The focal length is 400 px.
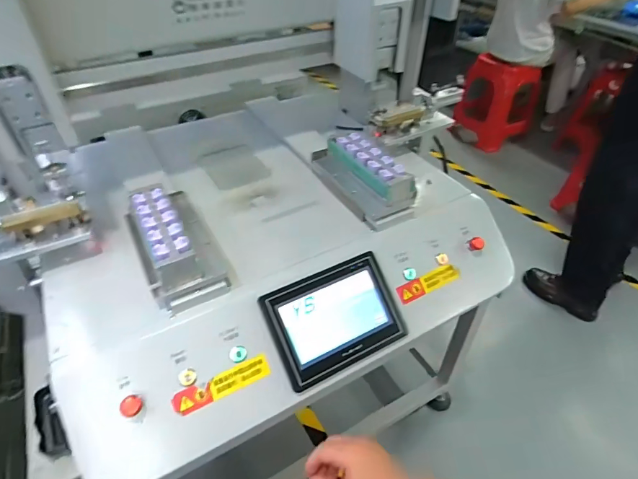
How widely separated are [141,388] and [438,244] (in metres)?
0.501

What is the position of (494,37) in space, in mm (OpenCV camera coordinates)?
(930, -1070, 2130)

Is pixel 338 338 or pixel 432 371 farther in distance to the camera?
pixel 432 371

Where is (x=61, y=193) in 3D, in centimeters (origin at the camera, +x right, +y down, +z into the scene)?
(-37.0, -6.6, 57.7)

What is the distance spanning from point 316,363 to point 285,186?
0.340 m

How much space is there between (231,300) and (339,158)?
0.331 metres

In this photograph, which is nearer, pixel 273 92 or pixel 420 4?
pixel 420 4

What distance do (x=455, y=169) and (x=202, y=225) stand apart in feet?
6.214

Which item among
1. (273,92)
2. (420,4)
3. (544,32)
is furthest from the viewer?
(544,32)

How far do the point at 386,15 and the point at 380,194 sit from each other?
29.2cm

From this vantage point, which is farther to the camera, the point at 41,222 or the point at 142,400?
the point at 41,222

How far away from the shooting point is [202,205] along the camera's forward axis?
717 millimetres

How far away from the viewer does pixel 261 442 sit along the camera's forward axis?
1017mm

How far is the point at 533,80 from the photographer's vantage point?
206.5cm

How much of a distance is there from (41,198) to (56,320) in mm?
178

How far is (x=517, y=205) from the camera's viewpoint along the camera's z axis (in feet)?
6.531

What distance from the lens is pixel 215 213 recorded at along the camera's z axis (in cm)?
71.2

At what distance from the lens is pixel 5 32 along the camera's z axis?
0.445 meters

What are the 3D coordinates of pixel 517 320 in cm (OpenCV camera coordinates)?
(89.2, 36.4, 180.6)

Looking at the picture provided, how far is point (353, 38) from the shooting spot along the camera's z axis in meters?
0.694

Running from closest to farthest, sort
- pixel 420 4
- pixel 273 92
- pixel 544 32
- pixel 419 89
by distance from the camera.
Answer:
pixel 420 4 < pixel 419 89 < pixel 273 92 < pixel 544 32

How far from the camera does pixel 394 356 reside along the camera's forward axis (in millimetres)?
1197

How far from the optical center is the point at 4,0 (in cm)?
42.6
